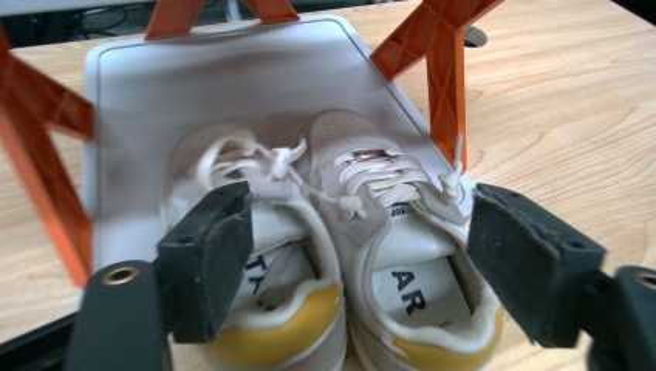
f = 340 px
Check whether the spot at <259, 85> lies at a greater depth than the spot at <421, 302>. Write 1 for yes and 0 for no.

1

What's the 3D distance the spot at <101, 226> to the spot at <495, 283>?

approximately 20.7 cm

depth from camera for the spot at <461, 163>

approximately 22.9 cm

I want to know how far the spot at <101, 226> is from the camera.

approximately 19.5 cm

What depth would a depth sensor at the camera report for the spot at <54, 215>?

approximately 15.7 cm

distance camera the spot at <276, 187>

approximately 13.3 cm

